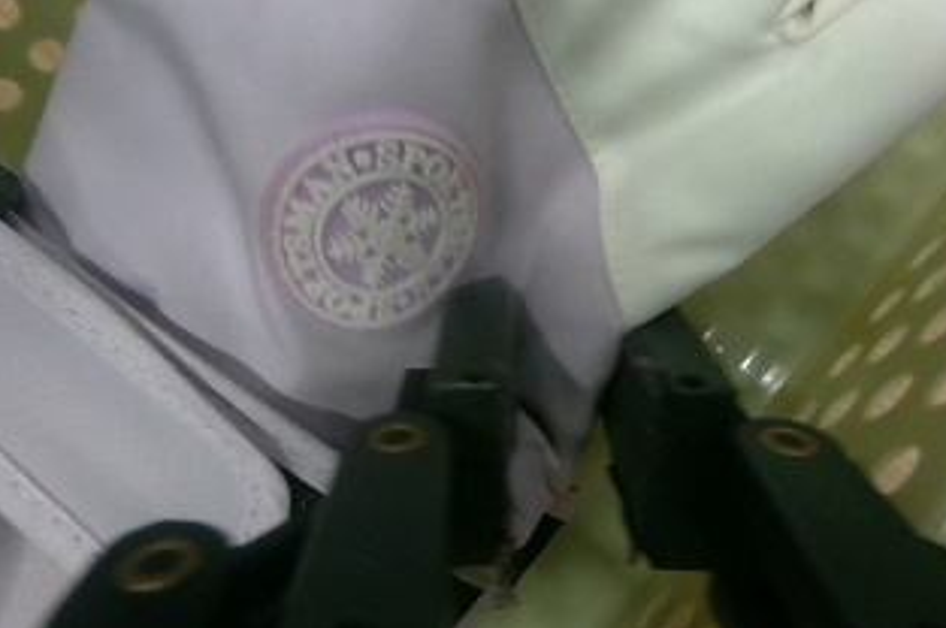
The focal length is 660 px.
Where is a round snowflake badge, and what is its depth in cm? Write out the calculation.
Position in the image: (370, 203)
Opposite edges: (267, 223), (476, 223)
Size in the image = 476 - 267 = 209 px
Real size ~ 2.8 cm
Depth = focal length * real size / size in the image = 660 * 2.8 / 209 = 8.8 cm
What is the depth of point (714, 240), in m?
0.09
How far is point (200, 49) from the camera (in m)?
0.08
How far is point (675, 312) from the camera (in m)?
0.10
